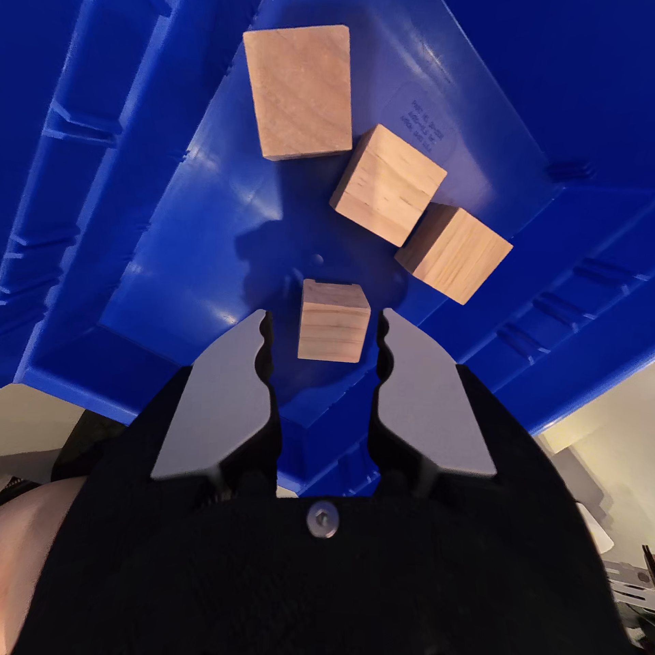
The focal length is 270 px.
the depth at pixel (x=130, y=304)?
about 186 mm
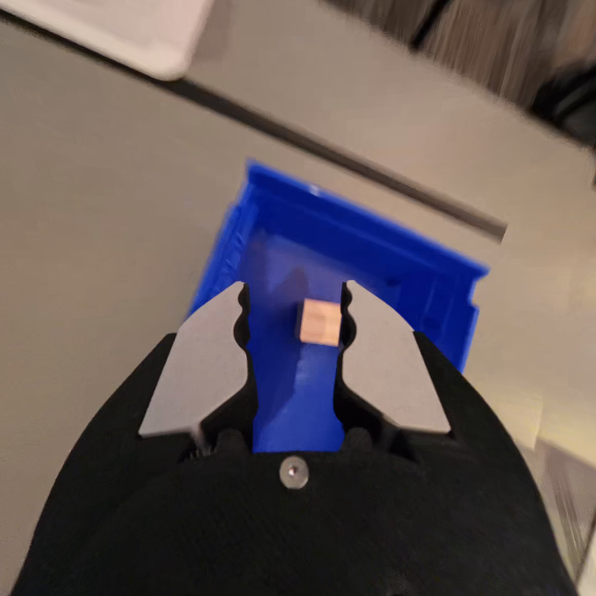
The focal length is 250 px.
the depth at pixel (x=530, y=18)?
about 1263 mm
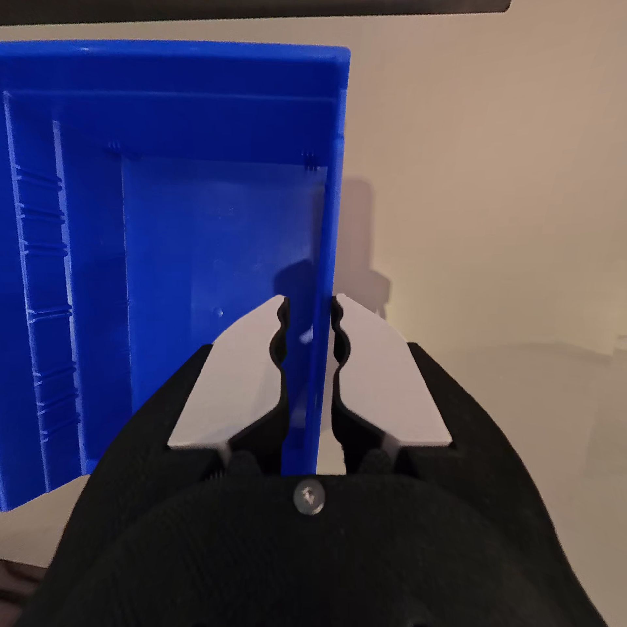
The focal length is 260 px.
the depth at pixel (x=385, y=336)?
about 100 mm
